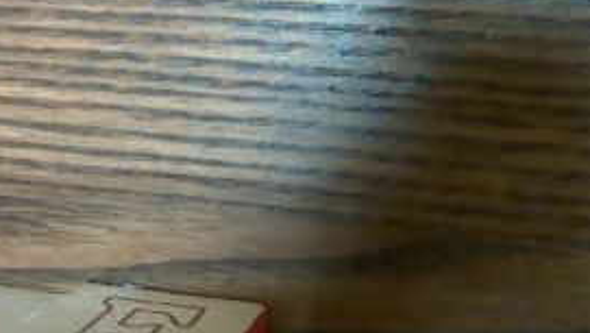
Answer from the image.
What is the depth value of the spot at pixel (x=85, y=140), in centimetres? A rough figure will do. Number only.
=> 11
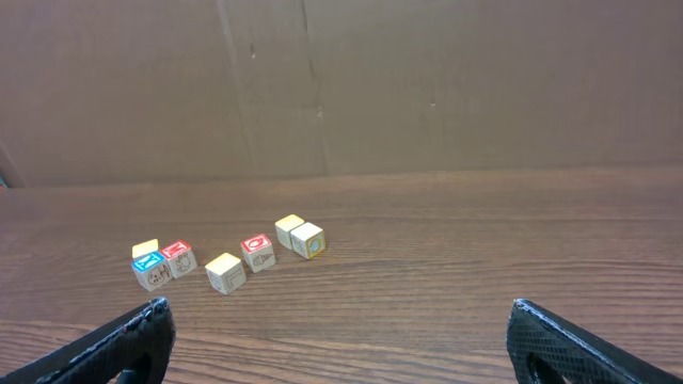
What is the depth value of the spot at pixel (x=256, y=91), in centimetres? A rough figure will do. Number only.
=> 61
